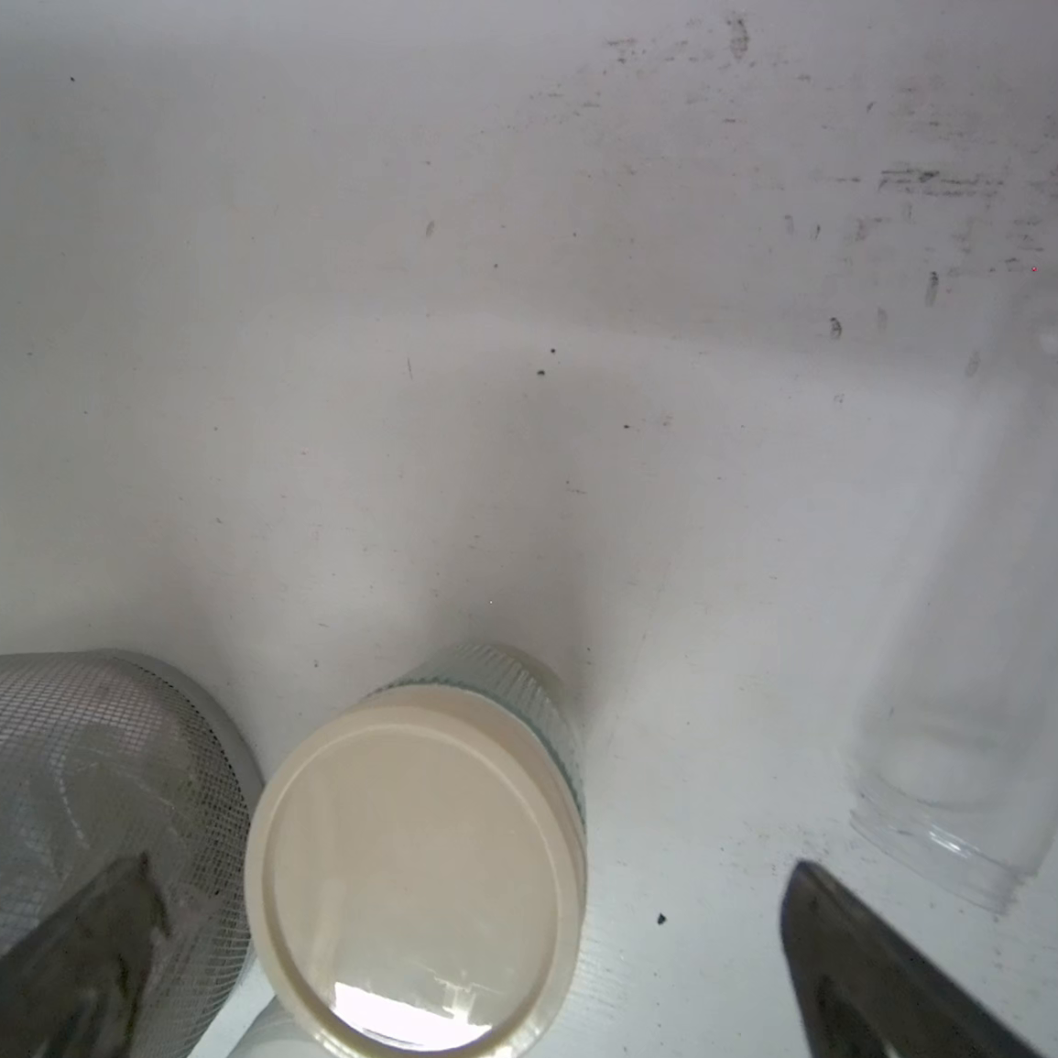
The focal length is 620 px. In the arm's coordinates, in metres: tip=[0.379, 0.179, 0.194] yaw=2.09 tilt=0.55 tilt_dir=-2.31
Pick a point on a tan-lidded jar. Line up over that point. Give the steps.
Tan-lidded jar: at (418, 885)
Where the gripper would land: (498, 808)
Error right in the picture ≈ -0.018 m
Error up in the picture ≈ -0.018 m
Picture right, in the arm's axes = (cos(yaw), sin(yaw)) = (cos(2.09), sin(2.09)) = (-0.496, 0.868)
Picture up, in the arm's axes = (-sin(yaw), cos(yaw)) = (-0.868, -0.496)
Move = error right × picture right + error up × picture up = -0.018 × (-0.496, 0.868) + (-0.018) × (-0.868, -0.496) = (0.025, -0.007) m
Target = tip + move = (0.379, 0.179) + (0.025, -0.007) = (0.404, 0.172) m
Distance to move = √(0.025² + (-0.007)²) = 0.026 m
Lined up to begin with (within 0.02 m)? 0.026 ≥ 0.02, so no
